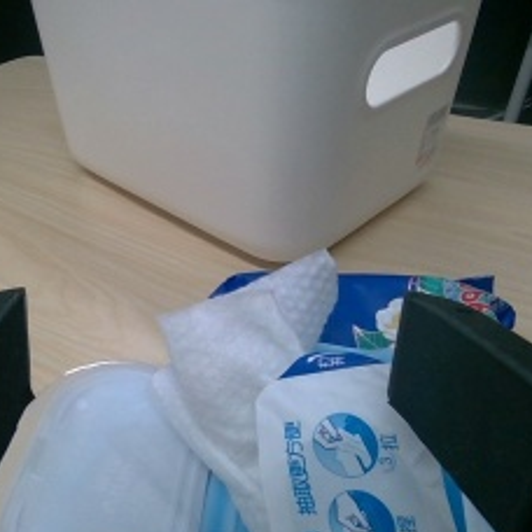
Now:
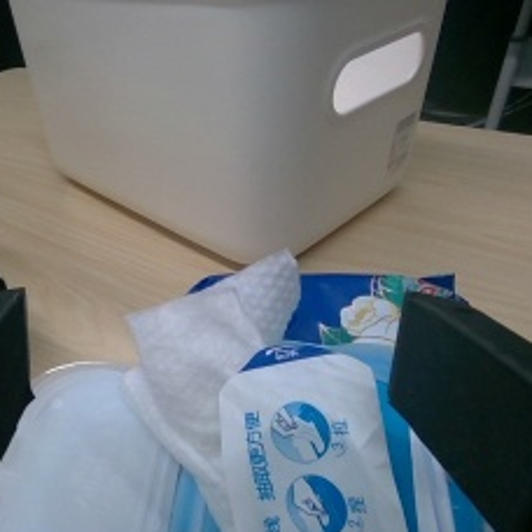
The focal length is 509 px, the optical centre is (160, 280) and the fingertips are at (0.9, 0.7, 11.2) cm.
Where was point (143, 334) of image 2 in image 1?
[175, 336]
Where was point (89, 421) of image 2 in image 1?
[115, 423]
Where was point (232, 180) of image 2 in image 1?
[258, 175]
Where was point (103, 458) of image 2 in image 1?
[130, 462]
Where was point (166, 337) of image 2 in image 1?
[200, 339]
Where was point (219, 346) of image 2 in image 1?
[255, 350]
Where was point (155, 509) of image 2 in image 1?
[184, 518]
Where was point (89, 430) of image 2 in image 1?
[115, 432]
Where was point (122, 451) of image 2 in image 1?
[149, 455]
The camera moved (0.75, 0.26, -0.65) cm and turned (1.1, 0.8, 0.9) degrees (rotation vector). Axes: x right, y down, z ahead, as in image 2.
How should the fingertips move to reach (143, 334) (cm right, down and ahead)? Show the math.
In image 1: (175, 336)
Lens distortion: small
Corrected for the turn = (175, 336) rotated by (-1.1, -0.8, -0.9) degrees = (169, 346)
Disparity in x = 169 - 143 = 26 px
Pixels from centre = 169 - 160 = 9 px
Depth = (focal length · move right - pixels from centre · move ahead) / disparity = (509 · 0.75 - 9 · (-0.65)) / 26 = (381.75 - (-5.85)) / 26 = 387.6 / 26 = 14.9 cm
Right of the camera = (x - centre x) · depth / focal length = (143 - 160) · 14.9 / 509 = -0.5 cm
Down from the camera = (y - centre y) · depth / focal length = (334 - 280) · 14.9 / 509 = 1.6 cm
Offset = (right, down, depth) - fingertips = (-0.5, 1.6, 14.9) - (0.9, 0.7, 11.2) = (-1.4, 0.9, 3.7) cm
Between the fingers? no
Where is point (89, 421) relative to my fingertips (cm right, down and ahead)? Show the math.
In image 1: (115, 423)
Lens distortion: small
Corrected for the turn = (115, 423) rotated by (-1.1, -0.8, -0.9) degrees = (110, 435)
Disparity in x = 110 - 89 = 21 px
Pixels from centre = 110 - 160 = -50 px
Depth = (focal length · move right - pixels from centre · move ahead) / disparity = (509 · 0.75 - (-50) · (-0.65)) / 21 = (381.75 - 32.5) / 21 = 349.25 / 21 = 16.6 cm
Right of the camera = (x - centre x) · depth / focal length = (89 - 160) · 16.6 / 509 = -2.3 cm
Down from the camera = (y - centre y) · depth / focal length = (421 - 280) · 16.6 / 509 = 4.6 cm
Offset = (right, down, depth) - fingertips = (-2.3, 4.6, 16.6) - (0.9, 0.7, 11.2) = (-3.2, 3.9, 5.4) cm
Between the fingers? no
